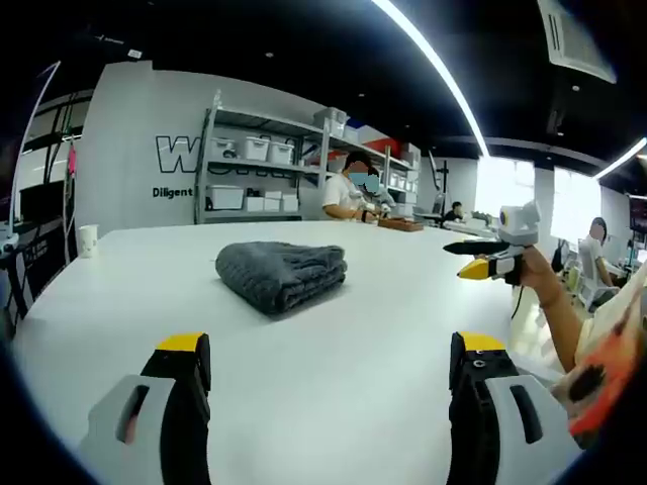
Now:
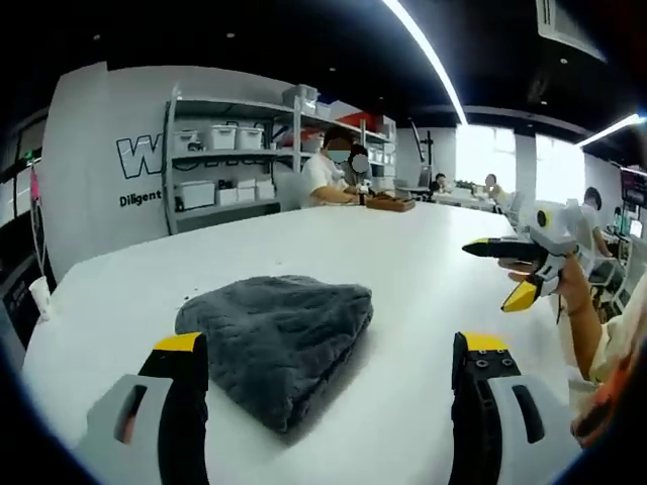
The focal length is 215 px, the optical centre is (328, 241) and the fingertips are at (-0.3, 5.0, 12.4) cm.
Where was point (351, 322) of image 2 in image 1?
[327, 262]
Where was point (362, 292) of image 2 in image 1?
[337, 248]
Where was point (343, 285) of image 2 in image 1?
[328, 246]
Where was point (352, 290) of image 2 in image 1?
[331, 247]
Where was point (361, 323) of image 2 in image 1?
[334, 265]
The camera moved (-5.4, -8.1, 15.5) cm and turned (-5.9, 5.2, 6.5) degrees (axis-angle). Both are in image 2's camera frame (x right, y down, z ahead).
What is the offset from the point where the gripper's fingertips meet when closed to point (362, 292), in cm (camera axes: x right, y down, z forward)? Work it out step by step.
In image 1: (337, 248)
Lens distortion: small
Corrected for the turn = (337, 248) rotated by (5.9, -5.2, -6.5) degrees = (317, 226)
Parallax in y = 226 - 292 = -66 px
Pixels from centre = 226 - 241 = -15 px
Depth = (focal length · move down - pixels from centre · move ahead) / parallax = (215 · (-8.1) - (-15) · 15.5) / (-66) = (-1741.5 - (-232.5)) / (-66) = -1509 / (-66) = 22.9 cm
Right of the camera ≈ 3.8 cm
Down from the camera ≈ 5.5 cm
From the fingertips = (right, down, depth) - fingertips = (3.8, 5.5, 22.9) - (-0.3, 5.0, 12.4) = (4.1, 0.5, 10.5) cm
Would closing now pinch that exact spot? no
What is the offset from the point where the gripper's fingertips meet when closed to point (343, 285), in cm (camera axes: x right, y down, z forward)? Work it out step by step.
In image 1: (328, 246)
Lens distortion: small
Corrected for the turn = (328, 246) rotated by (5.9, -5.2, -6.5) degrees = (308, 225)
Parallax in y = 225 - 285 = -60 px
Pixels from centre = 225 - 241 = -16 px
Depth = (focal length · move down - pixels from centre · move ahead) / parallax = (215 · (-8.1) - (-16) · 15.5) / (-60) = (-1741.5 - (-248)) / (-60) = -1493.5 / (-60) = 24.9 cm
Right of the camera = (x - centre x) · depth / focal length = (343 - 328) · 24.9 / 215 = 1.7 cm
Down from the camera = (y - centre y) · depth / focal length = (285 - 241) · 24.9 / 215 = 5.1 cm
From the fingertips = (right, down, depth) - fingertips = (1.7, 5.1, 24.9) - (-0.3, 5.0, 12.4) = (2.0, 0.1, 12.5) cm
Would closing now pinch that exact spot? no
